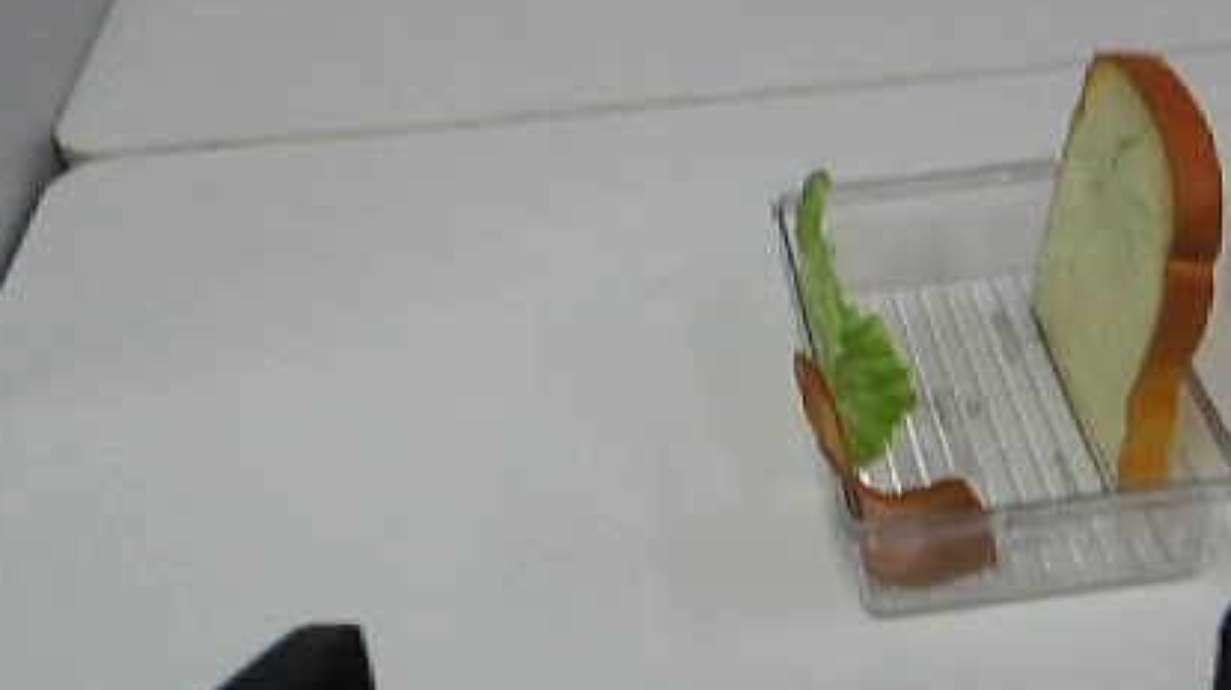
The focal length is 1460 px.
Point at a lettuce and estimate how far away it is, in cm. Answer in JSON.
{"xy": [857, 352], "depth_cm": 56.2}
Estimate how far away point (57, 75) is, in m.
0.770
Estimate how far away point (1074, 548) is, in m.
0.492
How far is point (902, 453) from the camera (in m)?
0.559
